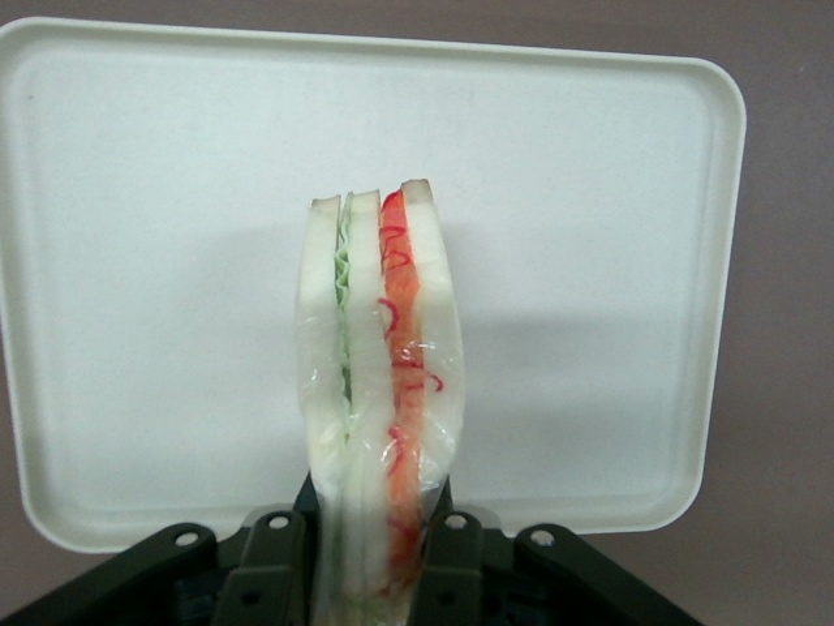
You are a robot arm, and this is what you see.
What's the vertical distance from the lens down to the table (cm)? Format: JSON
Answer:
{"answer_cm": 27.3}
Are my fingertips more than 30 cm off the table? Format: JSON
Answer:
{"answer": false}
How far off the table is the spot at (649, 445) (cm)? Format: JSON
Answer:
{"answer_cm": 0.0}
